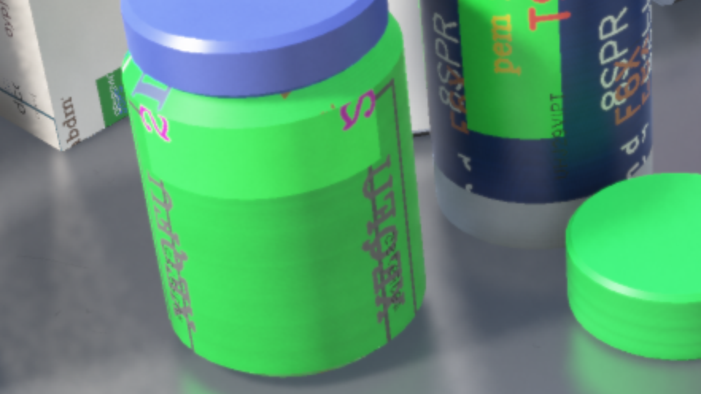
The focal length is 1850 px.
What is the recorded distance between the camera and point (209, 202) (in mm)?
431

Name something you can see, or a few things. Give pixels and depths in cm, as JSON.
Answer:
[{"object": "jar", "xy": [275, 145], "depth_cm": 41.9}, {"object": "cylinder", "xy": [676, 266], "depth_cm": 45.4}]

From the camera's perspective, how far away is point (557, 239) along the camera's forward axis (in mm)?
497

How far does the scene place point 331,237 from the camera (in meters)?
0.44

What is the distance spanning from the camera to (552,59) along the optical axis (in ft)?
1.53

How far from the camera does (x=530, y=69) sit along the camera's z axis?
0.47 metres

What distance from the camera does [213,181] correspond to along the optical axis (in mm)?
427

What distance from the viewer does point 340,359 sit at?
45.7 cm
